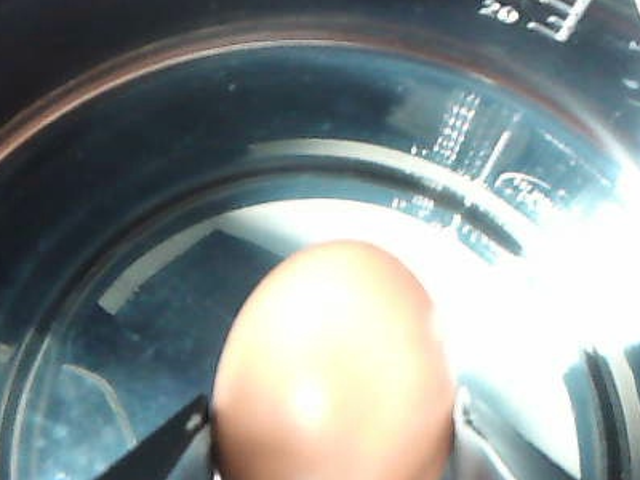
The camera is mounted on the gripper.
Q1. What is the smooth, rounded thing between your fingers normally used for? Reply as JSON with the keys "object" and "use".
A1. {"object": "egg", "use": "cooking and eating"}

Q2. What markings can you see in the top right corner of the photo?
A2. There are white scale lines there with a number that looks like 20.

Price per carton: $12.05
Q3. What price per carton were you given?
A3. The price given is $12.05 per carton.

Q4. What depth would a depth sensor at the camera report for the surface at (378, 4)? Answer in a sentence.
A4. From the viewpoint of this photo, the surface at (378, 4) is 14.8 centimetres away.

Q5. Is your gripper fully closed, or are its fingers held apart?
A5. Its fingers are held apart, one on each side of the egg.

